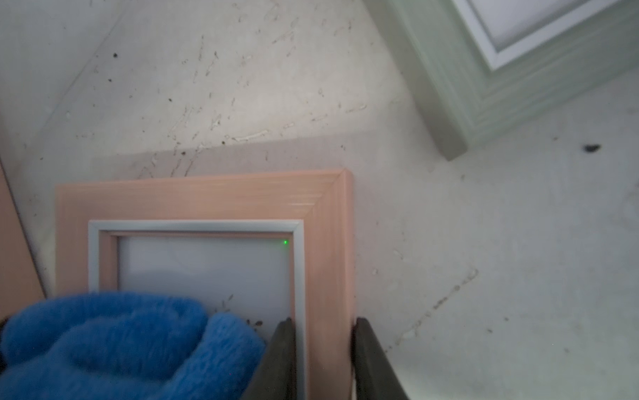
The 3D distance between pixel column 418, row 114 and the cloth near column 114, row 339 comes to 5.5 in.
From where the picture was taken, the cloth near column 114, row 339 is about 3.4 in away.
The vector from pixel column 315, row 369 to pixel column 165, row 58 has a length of 6.1 in.
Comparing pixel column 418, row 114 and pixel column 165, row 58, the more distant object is pixel column 165, row 58.
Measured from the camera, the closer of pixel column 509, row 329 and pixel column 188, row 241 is pixel column 509, row 329.
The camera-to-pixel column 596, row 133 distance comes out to 3.2 in.
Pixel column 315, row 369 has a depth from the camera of 3.3 in.
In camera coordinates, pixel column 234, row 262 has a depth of 4.0 in.
